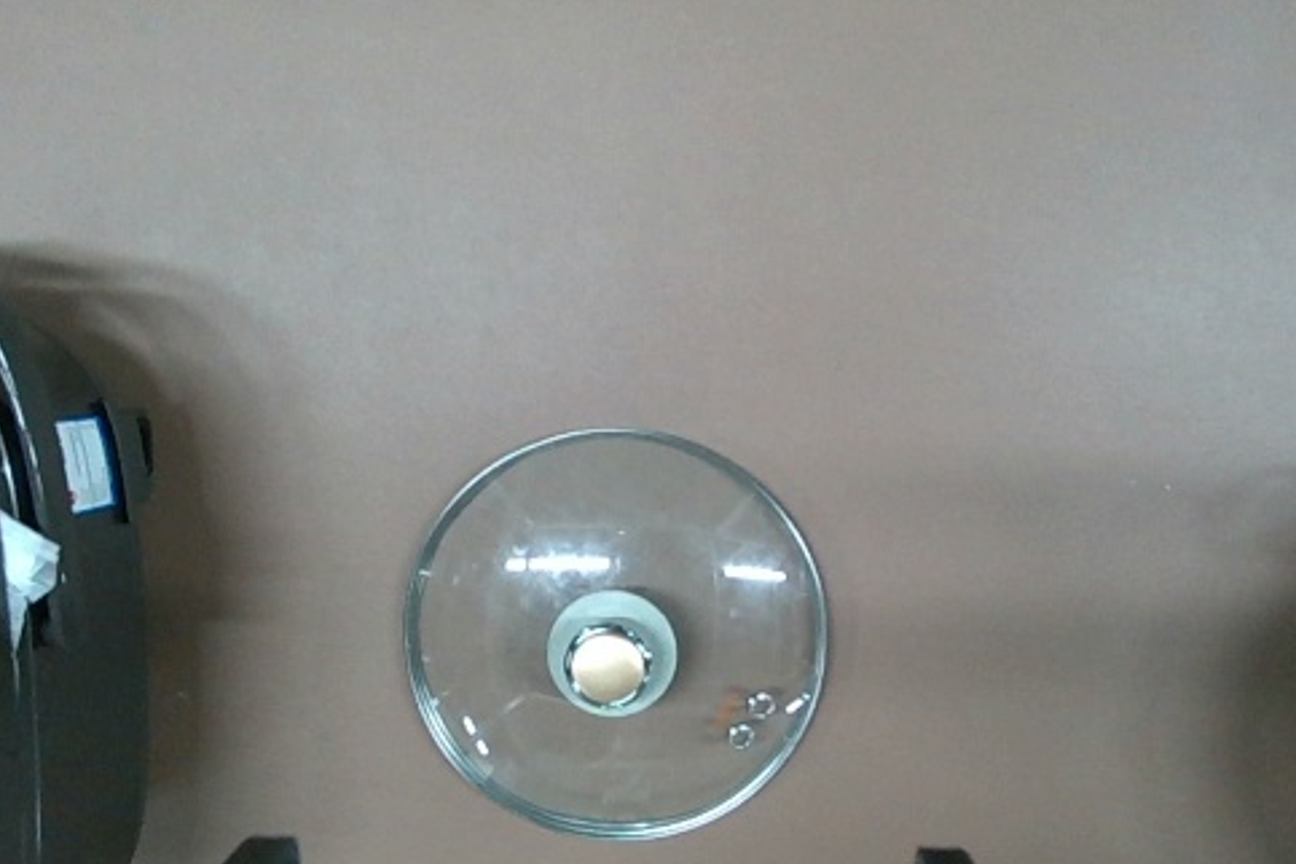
the lid real width (millimeters): 244
